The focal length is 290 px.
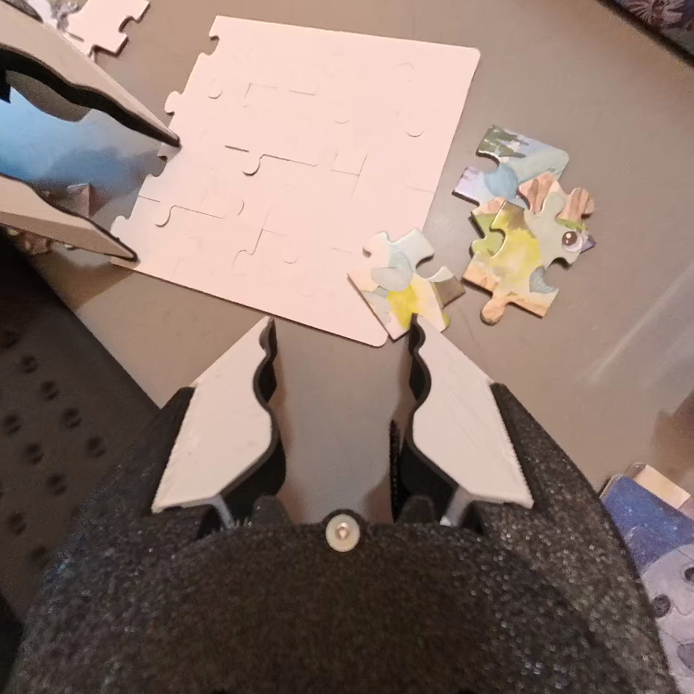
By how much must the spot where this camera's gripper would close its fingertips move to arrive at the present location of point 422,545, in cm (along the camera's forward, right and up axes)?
(-10.2, 1.4, -4.9)

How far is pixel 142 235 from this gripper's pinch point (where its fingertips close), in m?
0.15

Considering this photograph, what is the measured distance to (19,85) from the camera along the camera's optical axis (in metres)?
0.16

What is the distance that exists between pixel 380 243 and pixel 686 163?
0.525ft

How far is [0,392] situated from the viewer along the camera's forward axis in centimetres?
15.7

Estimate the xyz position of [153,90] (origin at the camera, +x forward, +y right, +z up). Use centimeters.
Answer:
(20.2, -13.4, 17.8)

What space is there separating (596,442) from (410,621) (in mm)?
146

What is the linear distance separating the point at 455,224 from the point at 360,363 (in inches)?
3.68

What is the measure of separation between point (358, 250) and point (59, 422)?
18.4cm

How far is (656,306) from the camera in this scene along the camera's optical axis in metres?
0.14

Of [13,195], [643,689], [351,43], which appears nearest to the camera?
[643,689]

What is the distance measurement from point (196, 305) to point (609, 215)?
233 millimetres

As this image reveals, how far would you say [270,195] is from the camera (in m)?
0.18

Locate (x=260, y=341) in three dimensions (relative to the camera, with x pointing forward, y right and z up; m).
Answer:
(0.112, -0.033, 0.002)

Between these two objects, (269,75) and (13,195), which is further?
(269,75)

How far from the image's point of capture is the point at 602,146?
15.7 cm

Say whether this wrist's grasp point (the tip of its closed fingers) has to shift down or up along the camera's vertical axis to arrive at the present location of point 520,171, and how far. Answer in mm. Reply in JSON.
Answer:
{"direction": "up", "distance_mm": 81}

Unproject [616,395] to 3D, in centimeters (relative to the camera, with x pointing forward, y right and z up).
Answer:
(13.9, 12.9, -2.3)

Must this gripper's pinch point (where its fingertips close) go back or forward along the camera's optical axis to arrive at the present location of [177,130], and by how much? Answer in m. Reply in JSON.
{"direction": "forward", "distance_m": 0.042}

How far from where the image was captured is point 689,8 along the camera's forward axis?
14.7cm

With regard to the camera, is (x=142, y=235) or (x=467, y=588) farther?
(x=142, y=235)

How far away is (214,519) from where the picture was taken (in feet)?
0.20

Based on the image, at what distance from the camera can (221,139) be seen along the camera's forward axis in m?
0.19

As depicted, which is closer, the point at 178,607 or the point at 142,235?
the point at 178,607

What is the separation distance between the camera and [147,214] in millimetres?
189

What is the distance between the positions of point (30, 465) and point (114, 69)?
26.8 cm

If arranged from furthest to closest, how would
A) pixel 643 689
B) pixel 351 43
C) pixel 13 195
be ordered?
pixel 351 43, pixel 13 195, pixel 643 689
